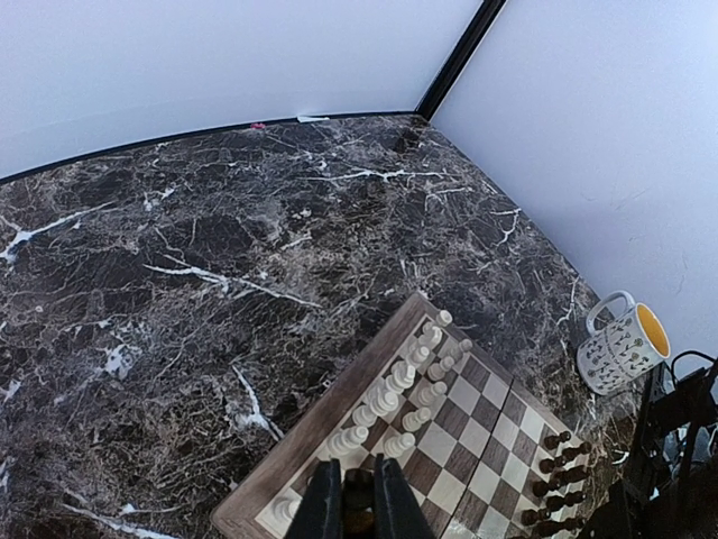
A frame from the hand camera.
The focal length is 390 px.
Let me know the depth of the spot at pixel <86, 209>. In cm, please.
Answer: 31.8 centimetres.
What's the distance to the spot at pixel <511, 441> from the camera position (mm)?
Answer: 323 millimetres.
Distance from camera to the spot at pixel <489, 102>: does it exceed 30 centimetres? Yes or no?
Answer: Yes.
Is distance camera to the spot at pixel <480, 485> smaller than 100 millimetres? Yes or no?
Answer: No.
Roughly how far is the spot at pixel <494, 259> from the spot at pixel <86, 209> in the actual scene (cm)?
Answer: 52.8 centimetres.
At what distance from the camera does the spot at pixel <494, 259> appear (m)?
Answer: 0.544 metres.
